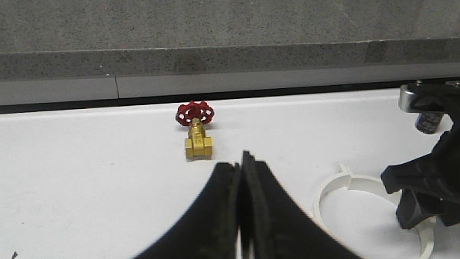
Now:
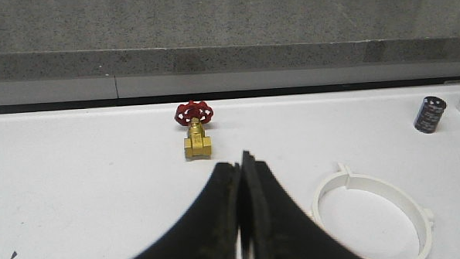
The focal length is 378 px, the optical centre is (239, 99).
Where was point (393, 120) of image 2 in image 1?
[394, 120]
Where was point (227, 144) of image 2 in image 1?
[228, 144]
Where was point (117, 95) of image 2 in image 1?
[118, 95]
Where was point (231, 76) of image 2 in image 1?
[232, 77]
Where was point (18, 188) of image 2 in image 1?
[18, 188]
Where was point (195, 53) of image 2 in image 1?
[196, 53]
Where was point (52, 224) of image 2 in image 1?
[53, 224]
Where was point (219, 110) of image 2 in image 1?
[220, 110]
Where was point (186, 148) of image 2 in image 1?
[187, 149]
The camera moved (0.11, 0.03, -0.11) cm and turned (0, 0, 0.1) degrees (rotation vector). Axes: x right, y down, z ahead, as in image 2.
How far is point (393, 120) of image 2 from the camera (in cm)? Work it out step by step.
In image 1: (394, 120)
Lens distortion: small
Without the rotation = (394, 120) rotated by (0, 0, -0.1) degrees = (394, 120)
Disparity in x = 394 − 393 = 1 px, too small to triangulate
Estimated depth ≈ 55.8 cm
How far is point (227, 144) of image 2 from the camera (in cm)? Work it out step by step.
In image 1: (228, 144)
Lens distortion: small
Without the rotation = (228, 144) rotated by (0, 0, -0.1) degrees = (228, 144)
Disparity in x = 228 − 227 = 1 px, too small to triangulate
Estimated depth ≈ 50.6 cm
